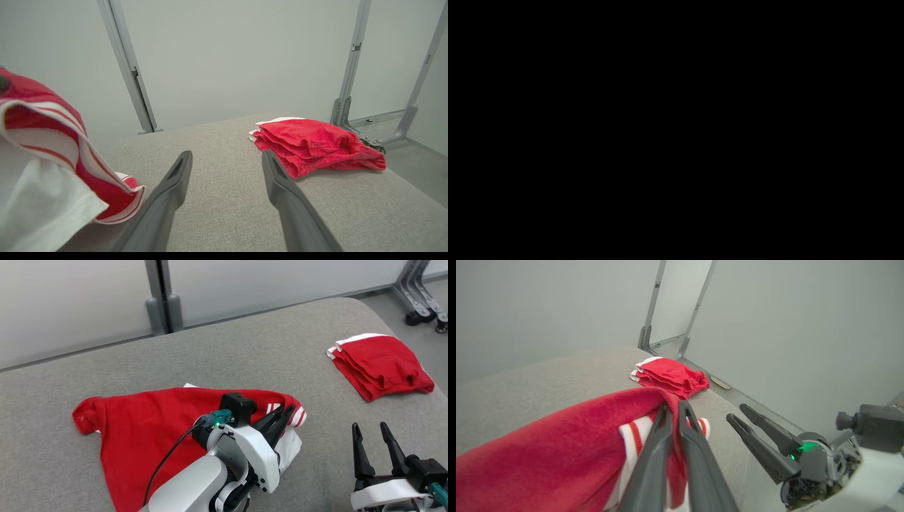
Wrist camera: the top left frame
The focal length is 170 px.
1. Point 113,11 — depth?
57.1 centimeters
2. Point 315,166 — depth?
25.4 centimeters
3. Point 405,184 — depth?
24.1 centimeters
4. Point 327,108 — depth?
95.8 centimeters
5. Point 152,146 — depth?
38.3 centimeters
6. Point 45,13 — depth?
52.6 centimeters
